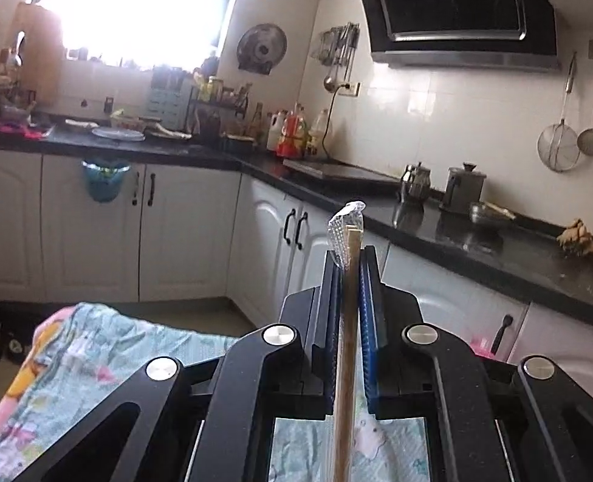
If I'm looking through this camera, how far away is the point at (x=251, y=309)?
1.580 meters from the camera.

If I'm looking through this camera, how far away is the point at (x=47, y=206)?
1.154 meters from the camera.

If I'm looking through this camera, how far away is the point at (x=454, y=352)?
0.073 meters from the camera.

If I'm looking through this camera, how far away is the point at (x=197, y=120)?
1.819 meters from the camera.

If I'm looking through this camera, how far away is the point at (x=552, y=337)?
0.587 meters from the camera.

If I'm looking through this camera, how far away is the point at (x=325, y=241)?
1.142 meters from the camera.

